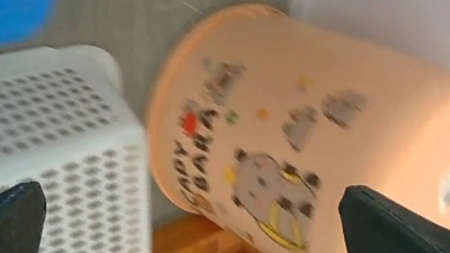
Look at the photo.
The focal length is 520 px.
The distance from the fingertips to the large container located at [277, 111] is 10.4 inches.
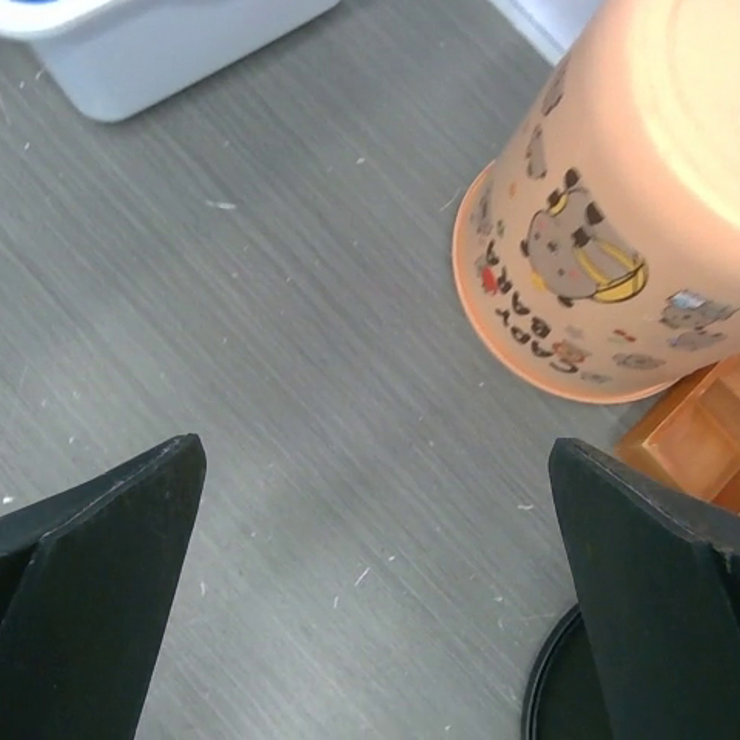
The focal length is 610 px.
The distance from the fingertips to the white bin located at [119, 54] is 15.7 inches.
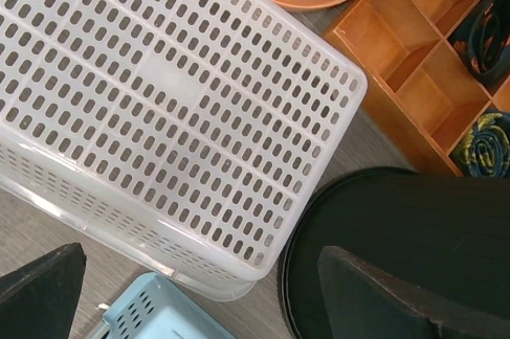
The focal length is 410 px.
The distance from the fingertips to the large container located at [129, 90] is 7.0 inches.
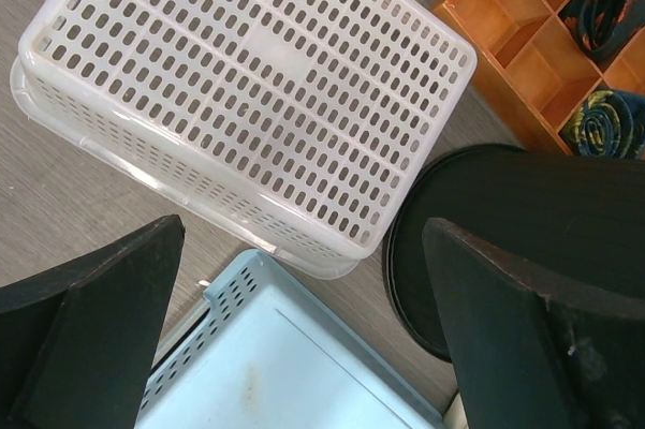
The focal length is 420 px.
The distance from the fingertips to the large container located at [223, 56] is 7.1 inches.
